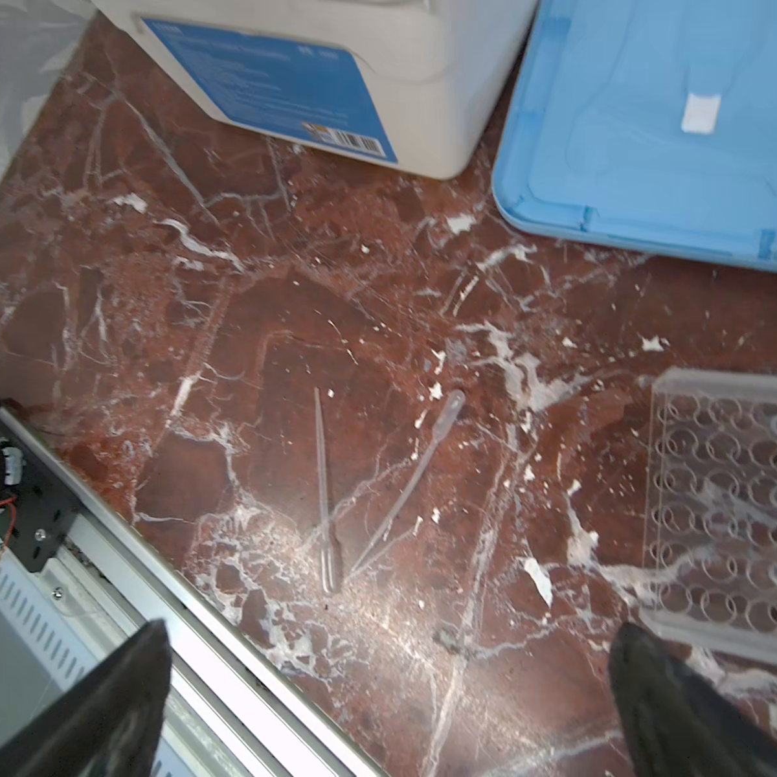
1. In the gripper frame, what is the left/right and up/down move toward the blue lid (cm)? Answer in a sentence.
Centering the claw on the blue lid means moving it 23.9 cm right and 10.0 cm up.
2. How far in the gripper's pointing direction does the blue lid lie beyond the fingertips (cm)? Answer in a sentence.
The along-axis distance from the fingertips to the blue lid works out to 25.9 cm.
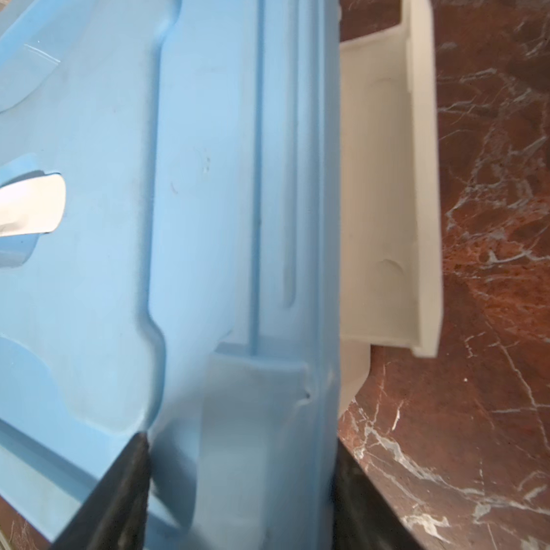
3. In the gripper frame, what is the left/right and up/down move toward the blue lid (cm)? Answer in a sentence.
Centering the claw on the blue lid means moving it 2.6 cm left and 8.8 cm up.
4. How far in the gripper's pointing direction does the blue lid lie beyond the fingertips (cm)? Answer in a sentence.
The along-axis distance from the fingertips to the blue lid works out to 6.6 cm.
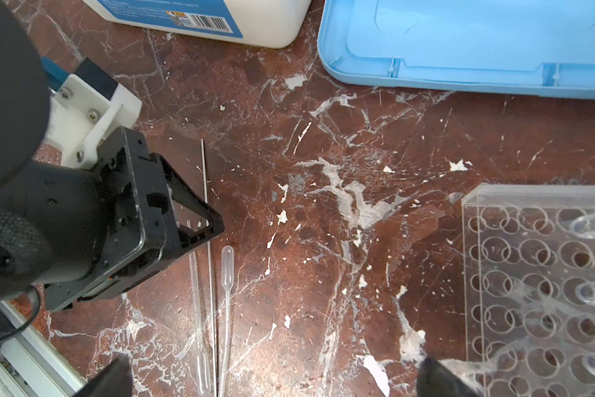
5. In the gripper frame, what is the left/right and up/down move toward the blue lid (cm)? Answer in a sentence.
Centering the claw on the blue lid means moving it 20.4 cm right and 10.7 cm up.
6. How far in the gripper's pointing direction does the blue lid lie beyond the fingertips (cm)? Answer in a sentence.
The along-axis distance from the fingertips to the blue lid works out to 18.8 cm.
